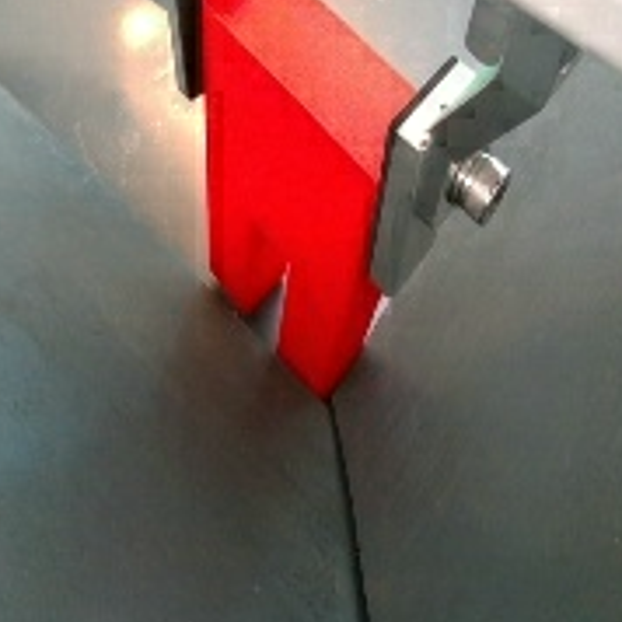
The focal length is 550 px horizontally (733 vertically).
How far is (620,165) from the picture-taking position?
17.7 centimetres

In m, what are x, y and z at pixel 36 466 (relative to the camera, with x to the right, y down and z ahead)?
(-0.057, 0.024, 0.110)

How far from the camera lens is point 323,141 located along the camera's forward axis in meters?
0.130

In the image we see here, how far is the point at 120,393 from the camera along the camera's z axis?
14.1cm

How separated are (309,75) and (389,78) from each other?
0.020 metres

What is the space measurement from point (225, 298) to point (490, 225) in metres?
0.102

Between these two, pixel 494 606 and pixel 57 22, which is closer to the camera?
pixel 494 606

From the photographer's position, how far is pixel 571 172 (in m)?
0.192

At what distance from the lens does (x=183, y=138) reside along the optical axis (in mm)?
255

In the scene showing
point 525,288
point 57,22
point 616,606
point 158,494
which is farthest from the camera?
point 57,22

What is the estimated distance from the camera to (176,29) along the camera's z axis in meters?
0.148

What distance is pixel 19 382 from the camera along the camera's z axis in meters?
0.123

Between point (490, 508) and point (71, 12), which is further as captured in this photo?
point (71, 12)

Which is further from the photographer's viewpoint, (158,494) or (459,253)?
(459,253)

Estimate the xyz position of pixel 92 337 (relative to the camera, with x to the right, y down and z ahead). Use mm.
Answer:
(-62, 6, 150)

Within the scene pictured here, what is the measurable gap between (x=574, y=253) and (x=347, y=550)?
0.092 metres

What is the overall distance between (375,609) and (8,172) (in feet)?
0.545

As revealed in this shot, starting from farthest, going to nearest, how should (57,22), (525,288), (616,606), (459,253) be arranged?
(57,22)
(459,253)
(525,288)
(616,606)

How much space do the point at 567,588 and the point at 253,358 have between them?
11.3 centimetres

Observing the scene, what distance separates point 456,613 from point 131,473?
7.3 cm

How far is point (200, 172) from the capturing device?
0.811 feet

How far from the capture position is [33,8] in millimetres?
288

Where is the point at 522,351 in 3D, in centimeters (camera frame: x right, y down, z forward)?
(5.7, 0.8, 15.2)
